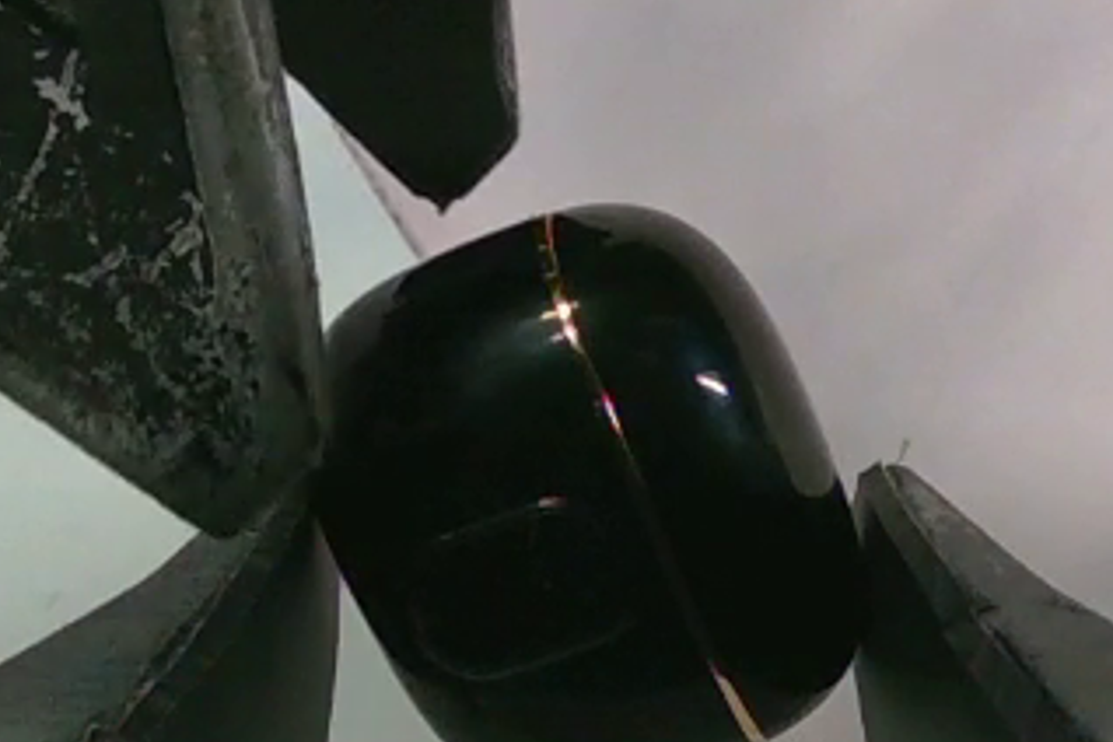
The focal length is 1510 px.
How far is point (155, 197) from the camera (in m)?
0.096
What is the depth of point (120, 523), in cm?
49.9
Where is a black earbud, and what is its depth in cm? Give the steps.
Location: (579, 491)
Edges: (359, 599), (808, 411)
Span in pixels = √((808 − 359)² + (599 − 411)²) = 487 px
True span ≈ 4.3 cm
Depth = focal length × true span ÷ span in pixels = 1510 × 4.3 ÷ 487 = 13.3 cm
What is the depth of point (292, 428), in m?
0.112
